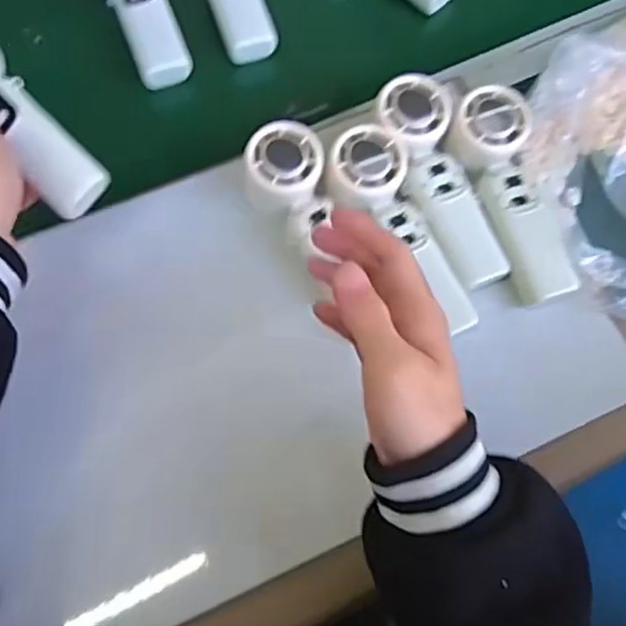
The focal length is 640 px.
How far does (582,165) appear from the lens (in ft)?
1.747

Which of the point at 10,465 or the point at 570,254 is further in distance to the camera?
the point at 570,254

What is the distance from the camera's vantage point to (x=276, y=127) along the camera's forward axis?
466mm

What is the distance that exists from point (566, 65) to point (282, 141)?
21.9 centimetres

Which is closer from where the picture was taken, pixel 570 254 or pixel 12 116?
pixel 12 116

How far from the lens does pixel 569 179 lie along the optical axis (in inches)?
21.01

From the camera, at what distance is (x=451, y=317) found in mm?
451

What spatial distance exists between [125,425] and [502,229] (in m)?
0.319

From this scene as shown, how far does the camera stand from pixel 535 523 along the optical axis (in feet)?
1.054

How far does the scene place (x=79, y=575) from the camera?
0.441 m

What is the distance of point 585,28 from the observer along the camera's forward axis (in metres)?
0.587

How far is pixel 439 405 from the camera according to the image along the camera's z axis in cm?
30.9

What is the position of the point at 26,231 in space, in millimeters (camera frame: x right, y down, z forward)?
(-200, -56, 440)

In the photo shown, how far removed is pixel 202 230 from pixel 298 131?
11.1 centimetres

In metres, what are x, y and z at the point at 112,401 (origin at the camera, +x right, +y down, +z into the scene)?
(-0.153, 0.067, 0.480)

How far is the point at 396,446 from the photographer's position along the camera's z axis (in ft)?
1.009

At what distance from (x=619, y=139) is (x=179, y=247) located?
0.369 metres

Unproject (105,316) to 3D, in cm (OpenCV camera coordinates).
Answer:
(-15.7, 0.3, 47.9)

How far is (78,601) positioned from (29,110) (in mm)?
338

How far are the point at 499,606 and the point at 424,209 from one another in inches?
10.94
